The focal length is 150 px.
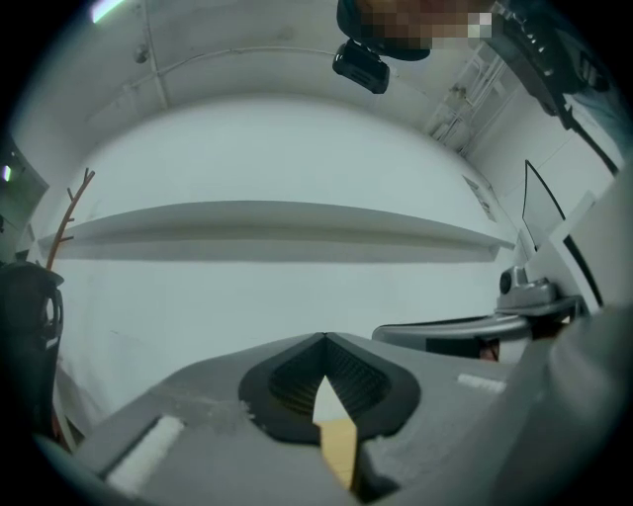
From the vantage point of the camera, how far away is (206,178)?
43.4 centimetres

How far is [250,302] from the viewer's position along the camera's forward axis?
45.6 cm

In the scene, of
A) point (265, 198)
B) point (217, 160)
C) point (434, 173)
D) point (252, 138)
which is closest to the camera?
point (265, 198)

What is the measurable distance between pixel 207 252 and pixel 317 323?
1.576ft

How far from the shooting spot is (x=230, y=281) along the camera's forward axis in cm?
46.8

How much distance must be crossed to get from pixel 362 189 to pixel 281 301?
1.674ft

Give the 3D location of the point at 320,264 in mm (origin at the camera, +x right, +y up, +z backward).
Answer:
(9, -41, -555)

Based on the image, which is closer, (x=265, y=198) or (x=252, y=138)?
(x=265, y=198)

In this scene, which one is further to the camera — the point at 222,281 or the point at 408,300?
the point at 408,300

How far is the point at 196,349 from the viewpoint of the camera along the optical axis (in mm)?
357

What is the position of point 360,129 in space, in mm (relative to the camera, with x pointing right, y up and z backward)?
(288, 854, -836)

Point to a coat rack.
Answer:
(67, 216)

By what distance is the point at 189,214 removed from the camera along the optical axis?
43.5 cm

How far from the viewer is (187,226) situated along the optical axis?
0.496 meters

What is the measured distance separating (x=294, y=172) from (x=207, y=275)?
0.491 meters

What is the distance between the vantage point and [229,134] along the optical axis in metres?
0.573

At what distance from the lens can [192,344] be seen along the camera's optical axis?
0.359m

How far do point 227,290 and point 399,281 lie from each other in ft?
2.205
